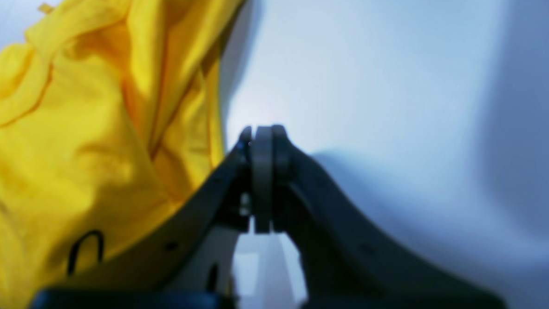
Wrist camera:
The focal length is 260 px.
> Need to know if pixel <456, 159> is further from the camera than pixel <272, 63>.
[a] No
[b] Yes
a
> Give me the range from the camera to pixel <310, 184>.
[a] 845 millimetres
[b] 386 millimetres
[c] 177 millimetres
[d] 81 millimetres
d
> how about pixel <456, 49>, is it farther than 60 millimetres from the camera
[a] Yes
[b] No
a
